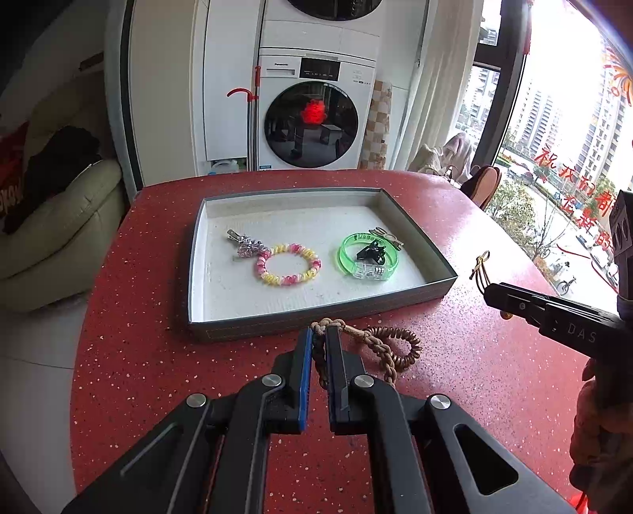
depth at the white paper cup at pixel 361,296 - No white paper cup in view
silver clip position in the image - 247,245
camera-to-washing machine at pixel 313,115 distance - 105.8 centimeters
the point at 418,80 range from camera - 107.8 centimeters
